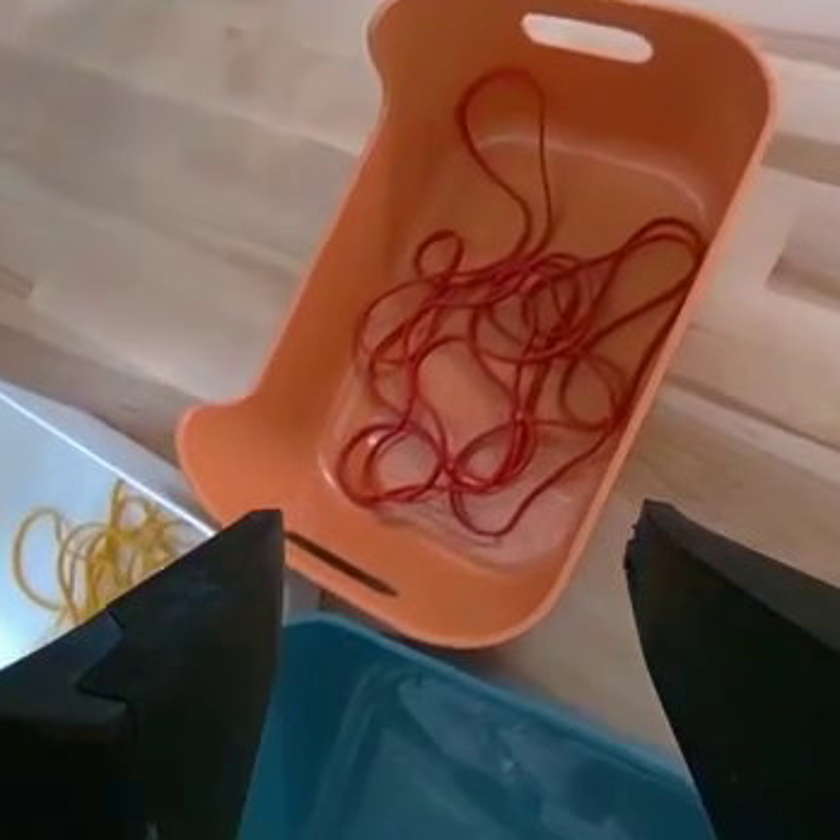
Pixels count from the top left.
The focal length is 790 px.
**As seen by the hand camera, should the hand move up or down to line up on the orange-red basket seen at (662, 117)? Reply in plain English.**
Shift up.

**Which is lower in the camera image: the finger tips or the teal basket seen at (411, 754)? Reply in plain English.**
The teal basket seen at (411, 754) is lower in the camera image.

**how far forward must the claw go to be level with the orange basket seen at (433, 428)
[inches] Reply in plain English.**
The orange basket seen at (433, 428) is 8.0 inches ahead.

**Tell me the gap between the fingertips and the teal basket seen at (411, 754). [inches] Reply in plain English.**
8.7 inches.

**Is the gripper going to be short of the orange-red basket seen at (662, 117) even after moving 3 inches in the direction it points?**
Yes

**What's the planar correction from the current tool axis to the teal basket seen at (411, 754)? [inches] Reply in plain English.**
To center the teal basket seen at (411, 754) on the tool axis, the gripper moves 0.2 inches to the left and 6.8 inches down.

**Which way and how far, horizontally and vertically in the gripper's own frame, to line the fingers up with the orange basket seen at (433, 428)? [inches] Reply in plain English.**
The alignment correction needed for the orange basket seen at (433, 428) in the end effector's frame is 0.2 inches to the right and 2.6 inches down.

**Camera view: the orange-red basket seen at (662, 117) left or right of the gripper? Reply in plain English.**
Right, judging by the image.

